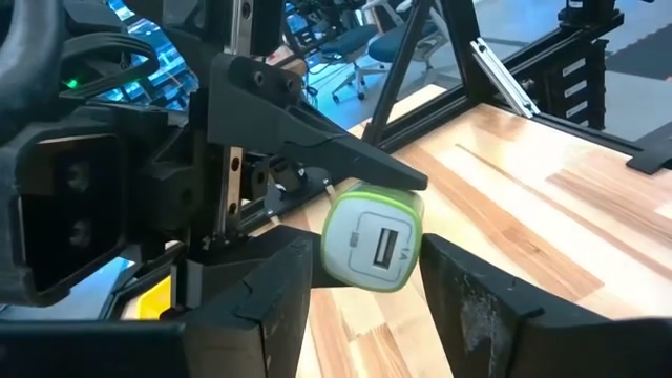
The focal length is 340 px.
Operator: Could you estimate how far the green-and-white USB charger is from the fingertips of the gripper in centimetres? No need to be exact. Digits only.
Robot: 1
